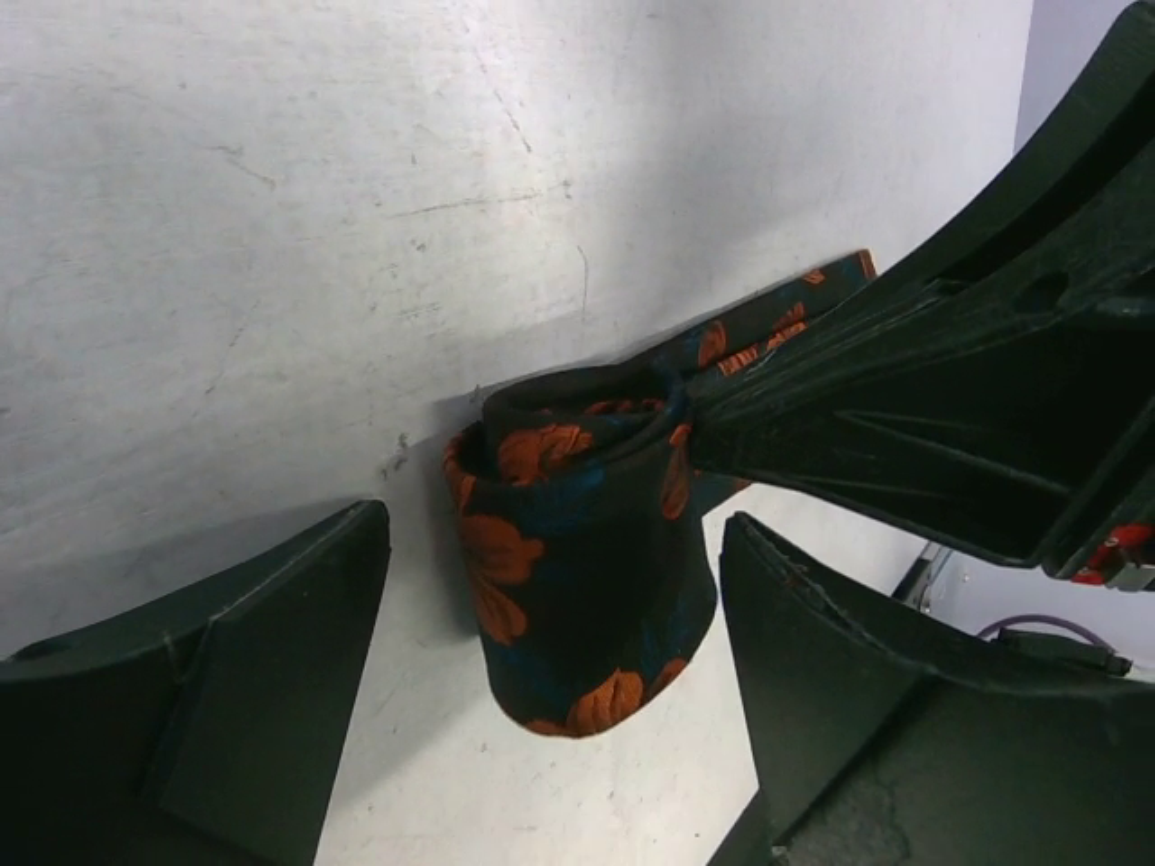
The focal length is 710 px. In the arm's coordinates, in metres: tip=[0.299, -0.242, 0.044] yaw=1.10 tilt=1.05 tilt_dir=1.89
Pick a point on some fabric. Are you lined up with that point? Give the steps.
Fabric: pixel (583, 500)
Spot straight below the gripper: (549, 522)
Gap right in the picture ≈ -0.001 m
Gap up in the picture ≈ 0.007 m
Picture right, in the arm's axes = (cos(yaw), sin(yaw)) = (cos(1.10), sin(1.10)) = (0.454, 0.891)
Picture up, in the arm's axes = (-sin(yaw), cos(yaw)) = (-0.891, 0.454)
Move = gap right × picture right + gap up × picture up = -0.001 × (0.454, 0.891) + 0.007 × (-0.891, 0.454) = (-0.007, 0.002) m
Target = tip + move = (0.299, -0.242) + (-0.007, 0.002) = (0.292, -0.240) m
Length of the move = √((-0.007)² + 0.002²) = 0.007 m
Lined up (within 0.02 m)? 0.007 < 0.02, so yes
